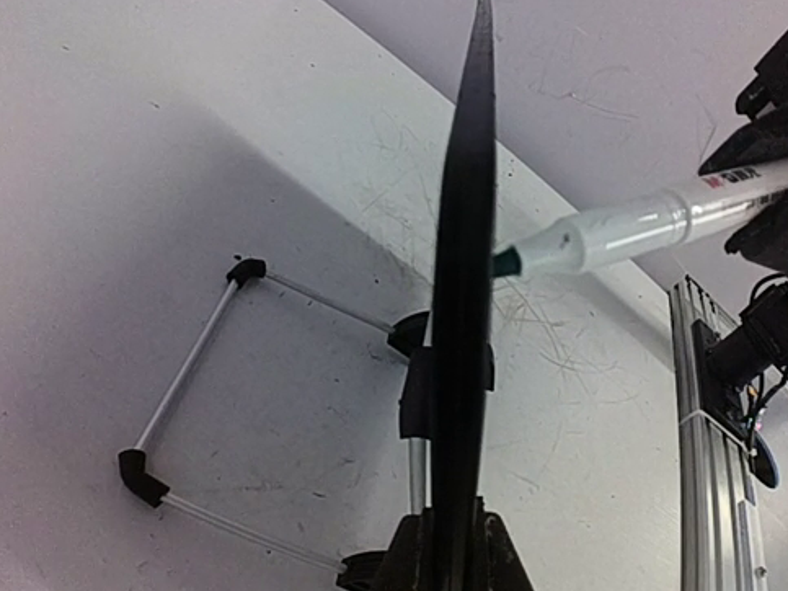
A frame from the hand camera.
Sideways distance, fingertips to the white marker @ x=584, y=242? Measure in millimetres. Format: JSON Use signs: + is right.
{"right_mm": 17}
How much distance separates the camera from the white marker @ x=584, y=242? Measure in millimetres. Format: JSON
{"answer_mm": 75}
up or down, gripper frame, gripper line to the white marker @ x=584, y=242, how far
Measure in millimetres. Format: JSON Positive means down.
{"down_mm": -56}
